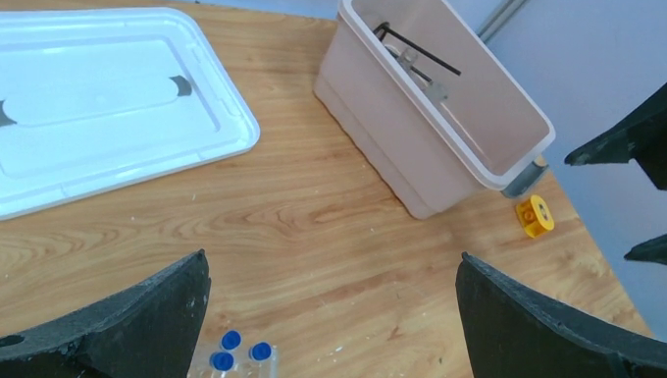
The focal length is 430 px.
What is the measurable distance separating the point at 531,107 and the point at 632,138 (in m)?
0.250

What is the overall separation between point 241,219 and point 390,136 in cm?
21.0

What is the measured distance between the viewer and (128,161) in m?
0.427

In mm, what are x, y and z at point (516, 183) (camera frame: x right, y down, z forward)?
(224, -7, 517)

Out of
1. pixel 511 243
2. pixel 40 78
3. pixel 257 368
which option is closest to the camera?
pixel 257 368

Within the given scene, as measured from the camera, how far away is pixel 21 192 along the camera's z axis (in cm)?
36.5

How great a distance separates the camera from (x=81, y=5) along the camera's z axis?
0.507 metres

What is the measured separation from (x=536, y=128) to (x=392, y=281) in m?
0.300

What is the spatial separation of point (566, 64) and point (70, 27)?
817mm

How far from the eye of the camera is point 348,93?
1.815 feet

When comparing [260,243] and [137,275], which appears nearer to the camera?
[137,275]

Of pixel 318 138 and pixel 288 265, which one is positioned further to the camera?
pixel 318 138

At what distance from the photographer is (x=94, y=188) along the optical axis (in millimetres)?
396

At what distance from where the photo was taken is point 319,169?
1.791ft

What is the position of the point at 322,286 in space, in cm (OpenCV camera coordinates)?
(-1.2, 10.7, 46.2)

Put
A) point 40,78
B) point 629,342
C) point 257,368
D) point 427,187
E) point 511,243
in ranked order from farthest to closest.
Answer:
point 511,243 > point 427,187 > point 40,78 > point 257,368 > point 629,342

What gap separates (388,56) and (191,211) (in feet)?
0.892

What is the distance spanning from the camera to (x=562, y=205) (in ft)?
2.539

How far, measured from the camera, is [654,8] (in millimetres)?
701

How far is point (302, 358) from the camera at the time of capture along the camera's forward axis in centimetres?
41.1

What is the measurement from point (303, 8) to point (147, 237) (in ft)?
1.519

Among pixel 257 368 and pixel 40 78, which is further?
pixel 40 78

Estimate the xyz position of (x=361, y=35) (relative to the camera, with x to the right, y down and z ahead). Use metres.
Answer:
(0.032, -0.172, 0.487)
